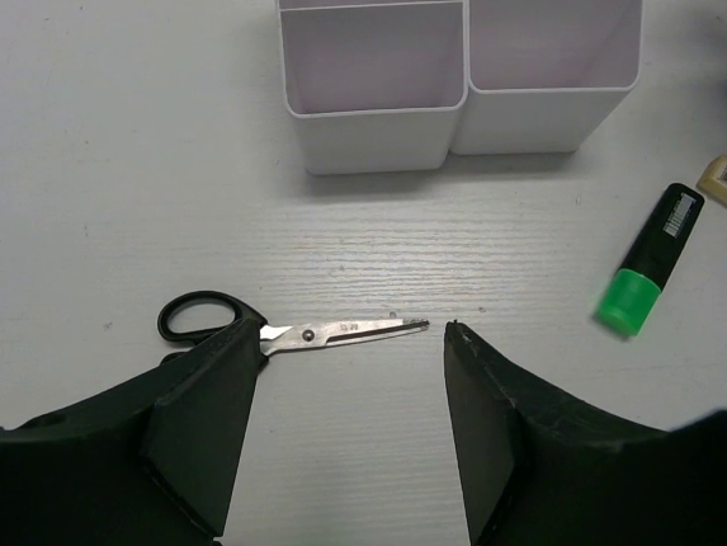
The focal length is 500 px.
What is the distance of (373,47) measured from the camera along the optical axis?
0.273 metres

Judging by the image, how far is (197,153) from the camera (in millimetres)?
326

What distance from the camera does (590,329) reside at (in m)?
0.298

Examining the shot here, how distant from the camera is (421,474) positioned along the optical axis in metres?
0.276

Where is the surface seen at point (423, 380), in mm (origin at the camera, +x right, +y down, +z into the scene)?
(35, 62, 289)

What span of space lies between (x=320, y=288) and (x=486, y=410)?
214 millimetres

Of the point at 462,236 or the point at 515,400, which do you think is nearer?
the point at 515,400

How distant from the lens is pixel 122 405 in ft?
0.271

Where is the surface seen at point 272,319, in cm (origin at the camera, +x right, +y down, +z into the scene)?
(-5.4, 2.8, 29.8)

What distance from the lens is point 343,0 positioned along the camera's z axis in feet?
0.988

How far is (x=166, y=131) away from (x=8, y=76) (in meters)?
0.121

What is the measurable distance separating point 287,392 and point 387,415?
2.33 inches

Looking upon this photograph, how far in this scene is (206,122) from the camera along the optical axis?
0.332 metres

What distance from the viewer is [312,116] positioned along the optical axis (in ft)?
0.836

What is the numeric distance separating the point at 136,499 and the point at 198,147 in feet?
0.948

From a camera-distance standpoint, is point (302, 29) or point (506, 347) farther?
point (506, 347)

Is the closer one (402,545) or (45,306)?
(402,545)

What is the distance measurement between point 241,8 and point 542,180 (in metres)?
0.244

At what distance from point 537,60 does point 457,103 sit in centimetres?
8.5

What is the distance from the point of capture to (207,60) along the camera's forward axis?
0.345 meters

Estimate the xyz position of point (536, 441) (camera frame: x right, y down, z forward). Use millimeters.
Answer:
(24, 23, 67)

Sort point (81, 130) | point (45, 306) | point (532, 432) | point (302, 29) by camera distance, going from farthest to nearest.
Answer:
point (81, 130) → point (45, 306) → point (302, 29) → point (532, 432)

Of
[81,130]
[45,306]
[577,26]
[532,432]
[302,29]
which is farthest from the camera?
[81,130]
